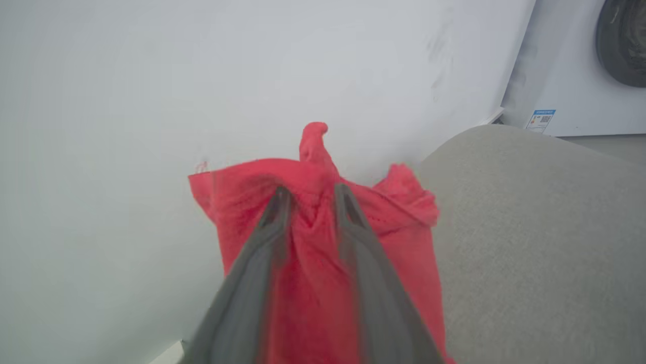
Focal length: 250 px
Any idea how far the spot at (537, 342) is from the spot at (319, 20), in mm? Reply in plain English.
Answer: From the spot at (537, 342) to the spot at (319, 20) it is 387 mm.
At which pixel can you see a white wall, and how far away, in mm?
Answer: (151, 75), 221 mm
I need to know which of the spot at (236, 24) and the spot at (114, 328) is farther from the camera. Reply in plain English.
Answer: Ranking the spot at (236, 24) and the spot at (114, 328) by depth, the farther comes out as the spot at (114, 328).
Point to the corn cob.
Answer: I don't see a corn cob.
